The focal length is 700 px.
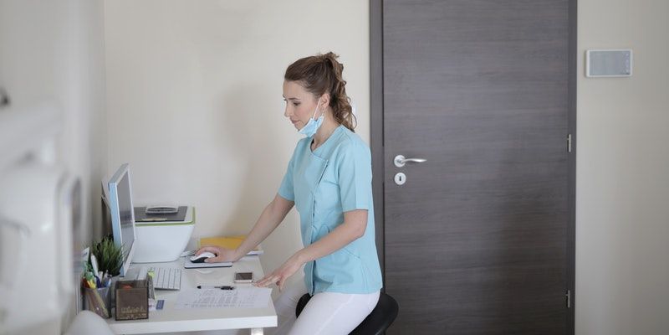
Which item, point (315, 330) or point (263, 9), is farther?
point (263, 9)

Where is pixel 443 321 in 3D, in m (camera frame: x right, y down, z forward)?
(0.50, 0.70, 3.20)

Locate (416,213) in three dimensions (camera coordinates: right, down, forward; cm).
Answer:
(36, 20, 311)

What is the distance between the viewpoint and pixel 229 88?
2.95 metres

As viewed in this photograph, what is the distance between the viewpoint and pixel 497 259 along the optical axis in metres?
3.23

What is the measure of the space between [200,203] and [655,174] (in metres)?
2.12

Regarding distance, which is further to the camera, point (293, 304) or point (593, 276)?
point (593, 276)

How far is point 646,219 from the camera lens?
335 centimetres

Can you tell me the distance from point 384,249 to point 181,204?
35.3 inches

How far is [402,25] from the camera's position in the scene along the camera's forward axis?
3020 millimetres

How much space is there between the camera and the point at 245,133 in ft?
9.78

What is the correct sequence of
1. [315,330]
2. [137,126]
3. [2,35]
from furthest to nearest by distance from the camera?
[137,126]
[315,330]
[2,35]

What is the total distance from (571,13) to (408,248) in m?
1.29

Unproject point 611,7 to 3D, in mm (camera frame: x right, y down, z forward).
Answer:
(1275, -737, 3232)

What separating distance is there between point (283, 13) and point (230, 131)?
1.79ft

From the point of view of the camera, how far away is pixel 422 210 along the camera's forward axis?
123 inches

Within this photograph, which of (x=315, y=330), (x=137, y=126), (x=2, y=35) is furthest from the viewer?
(x=137, y=126)

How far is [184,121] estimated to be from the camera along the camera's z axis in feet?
9.58

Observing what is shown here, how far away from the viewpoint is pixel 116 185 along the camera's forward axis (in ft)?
6.18

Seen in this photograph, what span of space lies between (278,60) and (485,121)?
3.15 ft

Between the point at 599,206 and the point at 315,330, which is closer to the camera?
the point at 315,330

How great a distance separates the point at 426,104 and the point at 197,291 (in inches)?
57.2

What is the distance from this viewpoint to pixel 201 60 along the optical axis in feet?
9.57
